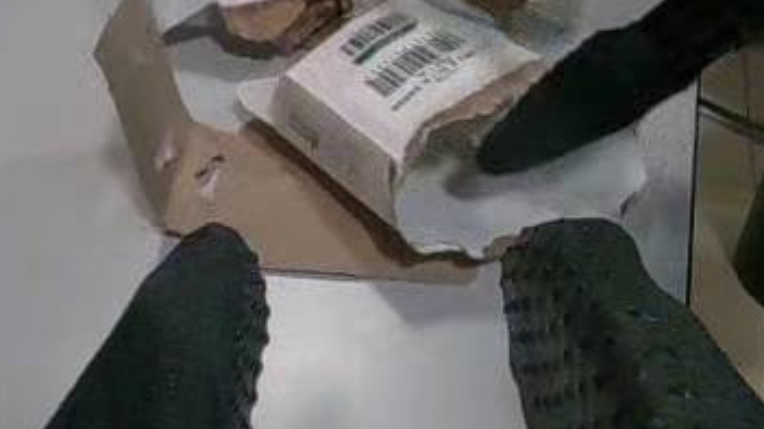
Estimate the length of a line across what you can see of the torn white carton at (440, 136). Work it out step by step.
Actual size ≈ 6.6 cm
Opposite edges: (377, 215), (516, 45)
Size in pixels = √((516 − 377)² + (215 − 45)²) = 220 px
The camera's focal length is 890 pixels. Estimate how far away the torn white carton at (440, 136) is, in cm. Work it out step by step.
Depth = focal length × actual size / size in pixels = 890 × 6.6 / 220 = 26.7 cm
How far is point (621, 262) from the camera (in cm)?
8.4
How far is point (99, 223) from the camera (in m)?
0.285
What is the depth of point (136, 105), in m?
0.274
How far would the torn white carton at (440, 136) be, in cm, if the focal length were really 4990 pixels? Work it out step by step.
Depth = focal length × actual size / size in pixels = 4990 × 6.6 / 220 = 149.7 cm
